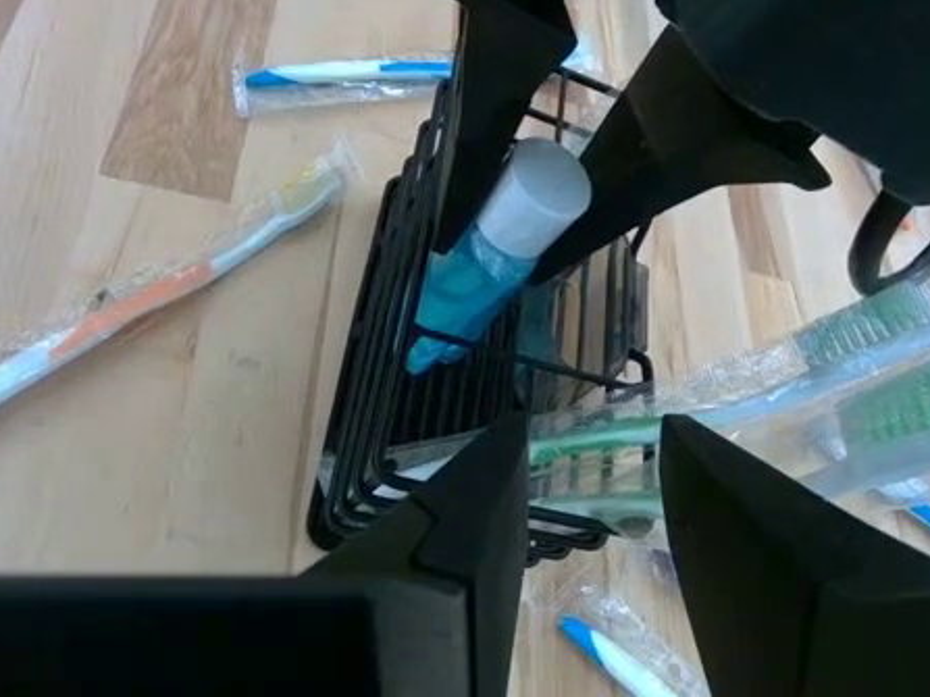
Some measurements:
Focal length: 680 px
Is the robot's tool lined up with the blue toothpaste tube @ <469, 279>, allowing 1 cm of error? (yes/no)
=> no
